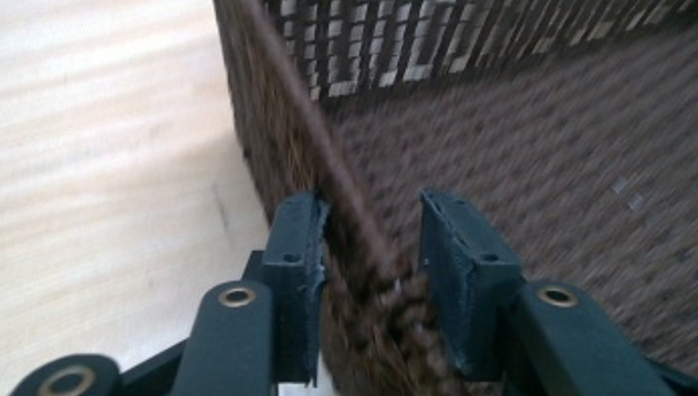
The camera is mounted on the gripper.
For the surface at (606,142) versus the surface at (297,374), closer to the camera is the surface at (297,374).
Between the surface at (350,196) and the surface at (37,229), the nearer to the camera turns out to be the surface at (350,196).
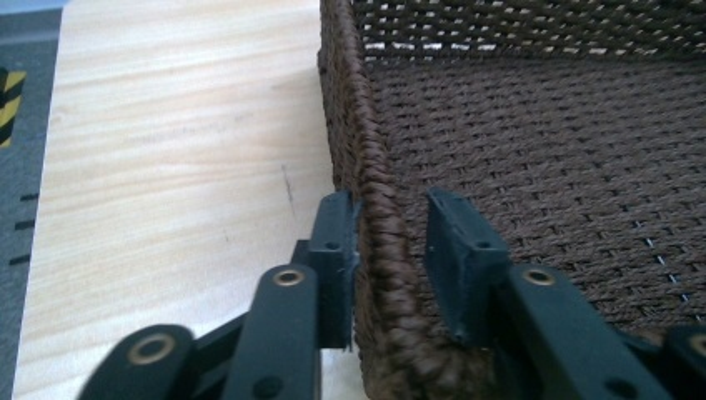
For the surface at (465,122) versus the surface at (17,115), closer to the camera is the surface at (465,122).
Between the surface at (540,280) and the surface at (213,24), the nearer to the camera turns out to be the surface at (540,280).
